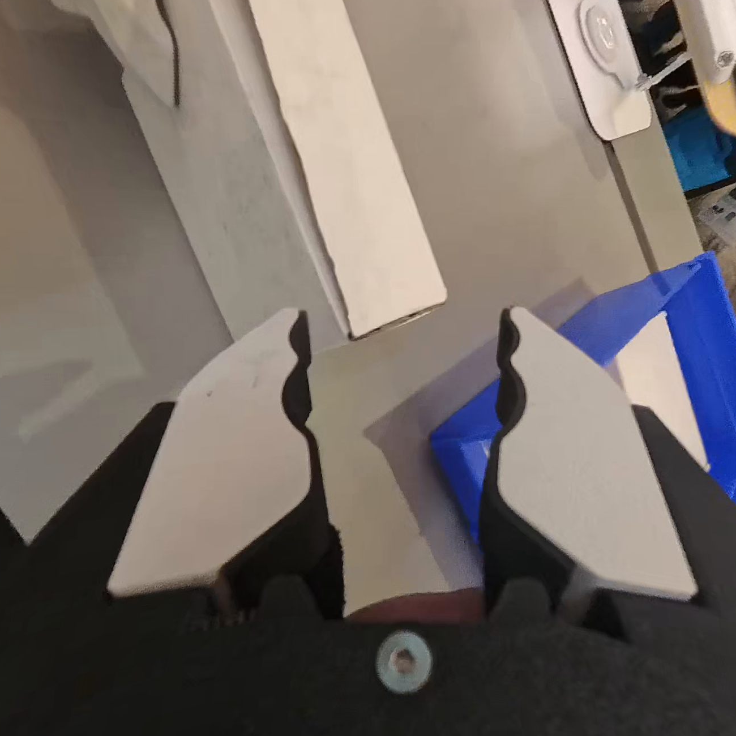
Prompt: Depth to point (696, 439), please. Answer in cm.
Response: Around 40.7 cm.

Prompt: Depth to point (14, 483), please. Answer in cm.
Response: Around 19.4 cm.

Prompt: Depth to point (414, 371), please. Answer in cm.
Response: Around 30.5 cm.

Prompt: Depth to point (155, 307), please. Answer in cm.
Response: Around 22.6 cm.

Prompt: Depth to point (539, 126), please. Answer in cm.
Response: Around 41.4 cm.

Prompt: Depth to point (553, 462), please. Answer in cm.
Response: Around 7.6 cm.

